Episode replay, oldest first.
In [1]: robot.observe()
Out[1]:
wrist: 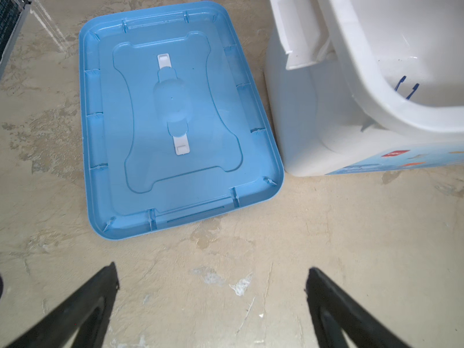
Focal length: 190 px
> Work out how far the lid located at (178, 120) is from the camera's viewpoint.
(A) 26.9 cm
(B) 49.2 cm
(A) 26.9 cm
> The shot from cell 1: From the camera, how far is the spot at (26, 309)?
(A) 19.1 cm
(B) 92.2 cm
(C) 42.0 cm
(A) 19.1 cm
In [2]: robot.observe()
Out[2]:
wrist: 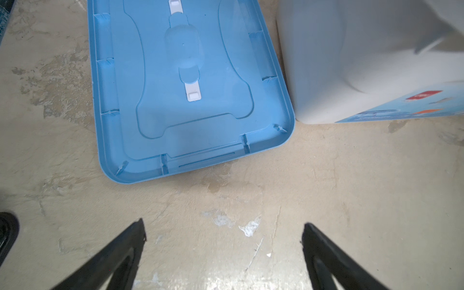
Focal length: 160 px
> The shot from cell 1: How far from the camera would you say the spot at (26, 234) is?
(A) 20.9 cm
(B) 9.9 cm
(A) 20.9 cm
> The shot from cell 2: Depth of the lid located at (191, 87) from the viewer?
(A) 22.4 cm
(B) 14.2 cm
(A) 22.4 cm
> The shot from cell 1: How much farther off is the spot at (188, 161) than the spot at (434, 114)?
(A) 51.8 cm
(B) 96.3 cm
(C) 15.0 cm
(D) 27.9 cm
(C) 15.0 cm
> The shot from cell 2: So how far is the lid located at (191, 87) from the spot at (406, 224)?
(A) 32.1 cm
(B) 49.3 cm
(A) 32.1 cm
